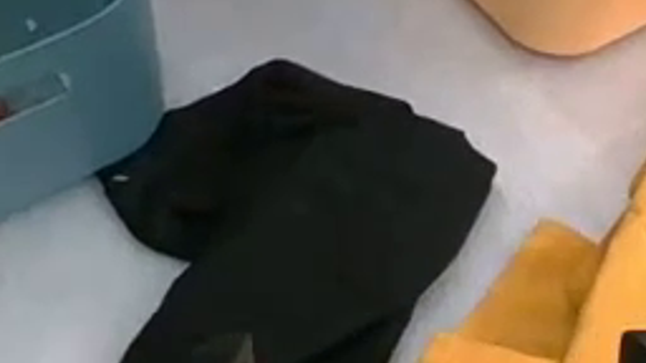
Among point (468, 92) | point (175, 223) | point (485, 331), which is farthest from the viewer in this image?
point (468, 92)

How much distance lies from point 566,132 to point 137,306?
0.268 m

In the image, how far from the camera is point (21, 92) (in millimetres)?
418

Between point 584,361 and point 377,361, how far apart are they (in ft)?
0.329

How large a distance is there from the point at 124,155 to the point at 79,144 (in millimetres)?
35

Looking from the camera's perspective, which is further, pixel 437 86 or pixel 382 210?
pixel 437 86

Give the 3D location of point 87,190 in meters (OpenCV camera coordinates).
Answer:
(-0.137, 0.006, 0.487)

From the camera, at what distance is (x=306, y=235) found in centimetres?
41.5

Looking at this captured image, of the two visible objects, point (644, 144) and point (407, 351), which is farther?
point (644, 144)

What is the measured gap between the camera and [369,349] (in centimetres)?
39.8

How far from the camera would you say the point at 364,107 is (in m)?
0.442

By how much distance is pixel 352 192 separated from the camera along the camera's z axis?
1.393ft

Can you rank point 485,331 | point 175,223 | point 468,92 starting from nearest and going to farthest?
point 485,331 → point 175,223 → point 468,92

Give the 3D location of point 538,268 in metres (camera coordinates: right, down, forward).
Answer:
(0.116, 0.047, 0.429)

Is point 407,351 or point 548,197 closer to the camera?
point 407,351

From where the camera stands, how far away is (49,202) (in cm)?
48.3

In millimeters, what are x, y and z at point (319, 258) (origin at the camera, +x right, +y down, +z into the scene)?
(-1, 39, 411)

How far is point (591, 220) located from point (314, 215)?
0.516 feet

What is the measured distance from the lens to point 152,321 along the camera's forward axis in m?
0.416

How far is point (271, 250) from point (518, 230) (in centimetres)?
14.0

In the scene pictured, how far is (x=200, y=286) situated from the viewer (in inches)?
16.37

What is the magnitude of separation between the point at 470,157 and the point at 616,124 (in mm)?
114

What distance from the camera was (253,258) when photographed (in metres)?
0.413
